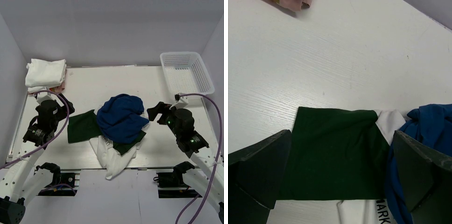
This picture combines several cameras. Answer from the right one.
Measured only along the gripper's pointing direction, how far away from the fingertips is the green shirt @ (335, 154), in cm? About 8.0 cm, forward only.
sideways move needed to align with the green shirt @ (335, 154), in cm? Close to 1.9 cm to the left.
